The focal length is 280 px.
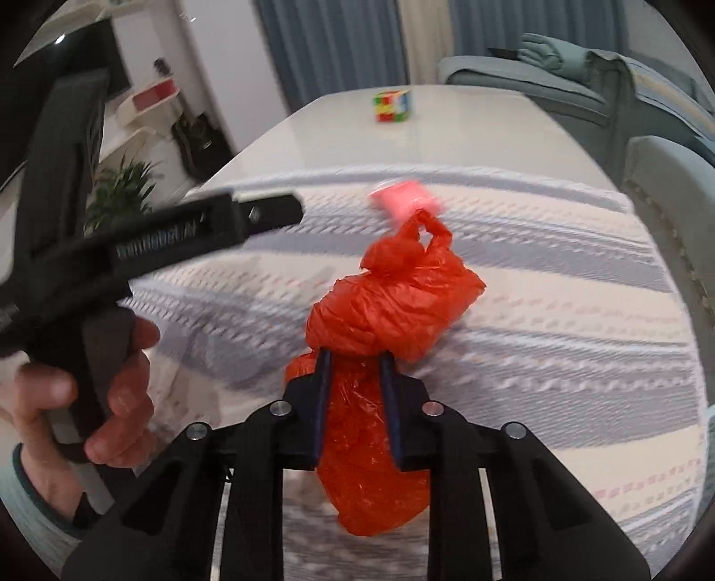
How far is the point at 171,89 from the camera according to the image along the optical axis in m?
1.062

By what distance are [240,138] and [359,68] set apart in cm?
100.2

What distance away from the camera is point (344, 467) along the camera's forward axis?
10.4 cm

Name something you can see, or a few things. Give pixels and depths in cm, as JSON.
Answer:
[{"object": "striped tablecloth", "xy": [558, 322], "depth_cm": 14.5}, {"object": "crumpled red plastic bag", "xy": [393, 309], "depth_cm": 11.5}]

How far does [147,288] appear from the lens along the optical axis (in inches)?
10.09

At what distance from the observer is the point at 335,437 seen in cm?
11.0

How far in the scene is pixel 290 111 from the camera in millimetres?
1862

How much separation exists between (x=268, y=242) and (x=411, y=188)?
145 mm

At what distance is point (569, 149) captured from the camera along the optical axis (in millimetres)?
307

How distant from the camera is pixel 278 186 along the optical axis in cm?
34.0

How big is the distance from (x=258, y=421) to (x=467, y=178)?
302mm

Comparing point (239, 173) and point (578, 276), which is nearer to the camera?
point (578, 276)

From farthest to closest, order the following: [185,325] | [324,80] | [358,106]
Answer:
[324,80] → [358,106] → [185,325]

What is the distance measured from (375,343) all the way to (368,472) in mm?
59

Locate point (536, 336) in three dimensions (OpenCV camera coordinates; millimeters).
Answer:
(111, 29, 144)

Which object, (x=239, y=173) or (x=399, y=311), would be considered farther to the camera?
(x=239, y=173)

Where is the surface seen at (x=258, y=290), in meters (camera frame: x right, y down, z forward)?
(-0.081, 0.000, 0.215)

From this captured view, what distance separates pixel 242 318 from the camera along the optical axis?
0.198 meters
